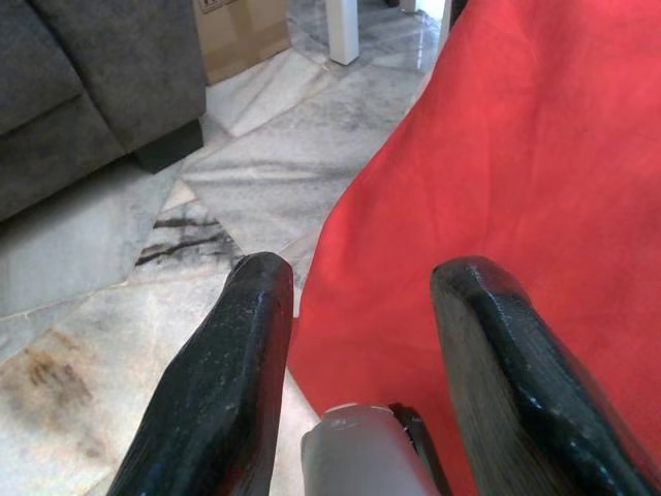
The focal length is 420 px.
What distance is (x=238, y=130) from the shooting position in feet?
2.906

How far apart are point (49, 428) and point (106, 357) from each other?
0.371ft

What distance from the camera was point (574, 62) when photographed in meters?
0.262

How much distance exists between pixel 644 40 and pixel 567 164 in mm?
78

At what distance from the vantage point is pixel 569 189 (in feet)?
0.856

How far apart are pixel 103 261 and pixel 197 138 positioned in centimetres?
29.8

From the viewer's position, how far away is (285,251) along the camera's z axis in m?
0.713

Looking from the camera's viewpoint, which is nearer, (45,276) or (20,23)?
(20,23)

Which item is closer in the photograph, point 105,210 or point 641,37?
point 641,37

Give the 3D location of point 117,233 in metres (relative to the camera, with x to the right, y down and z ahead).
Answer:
(-0.394, -0.024, 0.761)

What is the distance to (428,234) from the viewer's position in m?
0.335

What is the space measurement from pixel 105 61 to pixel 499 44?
580mm

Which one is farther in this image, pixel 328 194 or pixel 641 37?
pixel 328 194

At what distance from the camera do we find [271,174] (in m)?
0.812

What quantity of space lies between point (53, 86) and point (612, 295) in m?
0.708

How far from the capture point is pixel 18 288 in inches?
27.86

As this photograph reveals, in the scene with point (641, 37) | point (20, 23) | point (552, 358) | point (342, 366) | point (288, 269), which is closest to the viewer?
point (552, 358)

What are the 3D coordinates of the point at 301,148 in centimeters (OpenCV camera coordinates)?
(-6.4, -19.8, 84.3)

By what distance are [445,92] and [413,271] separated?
145mm

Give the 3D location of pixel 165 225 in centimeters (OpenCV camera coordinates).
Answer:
(-30.5, -3.7, 76.2)

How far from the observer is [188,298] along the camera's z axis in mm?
677

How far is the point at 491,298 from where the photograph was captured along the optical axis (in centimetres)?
7.4

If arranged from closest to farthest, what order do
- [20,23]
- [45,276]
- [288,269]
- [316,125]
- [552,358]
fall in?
[552,358] < [288,269] < [20,23] < [45,276] < [316,125]
